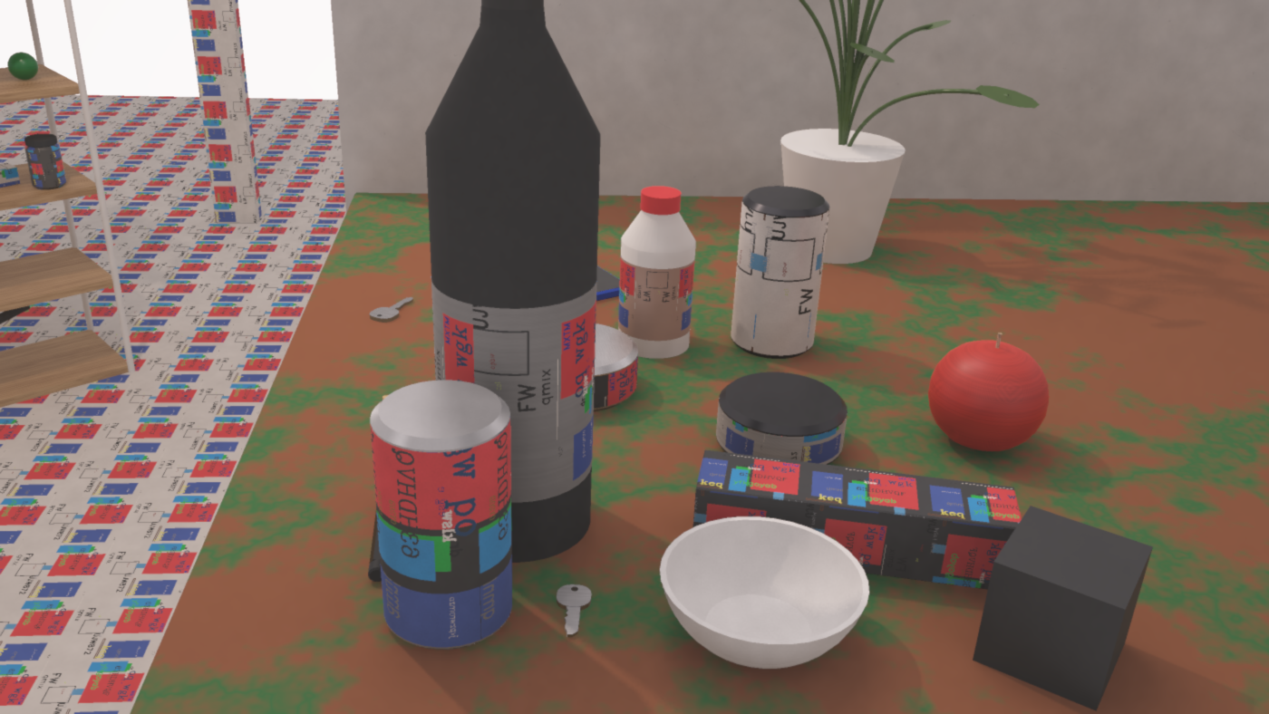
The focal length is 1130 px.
Q1. What's the depth to the key located at (389, 312) (centimetres)? Roughly is fine.
A1. 93 cm

Q2. What's the depth to the bowl located at (763, 590) (centimetres)? Roughly is fine.
A2. 61 cm

Q3. What's the depth to the surface at (85, 373) (centimetres)? Roughly is fine.
A3. 256 cm

Q4. What's the depth to the can located at (779, 271) (centimetres)? Roughly is fine.
A4. 85 cm

